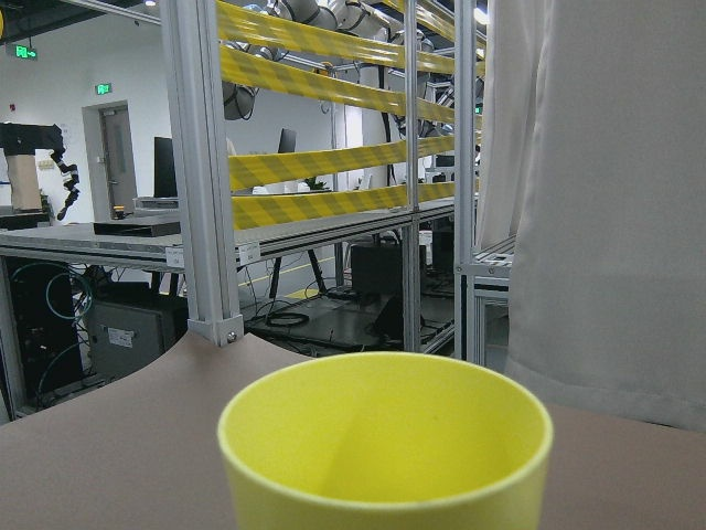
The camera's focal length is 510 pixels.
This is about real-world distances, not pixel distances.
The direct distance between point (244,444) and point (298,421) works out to 1 inch.
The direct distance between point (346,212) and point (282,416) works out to 67 inches.
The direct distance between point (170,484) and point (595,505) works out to 8 inches.
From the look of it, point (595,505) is 9 inches from the camera.
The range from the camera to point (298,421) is 6 inches.
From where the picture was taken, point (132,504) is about 10 inches away.
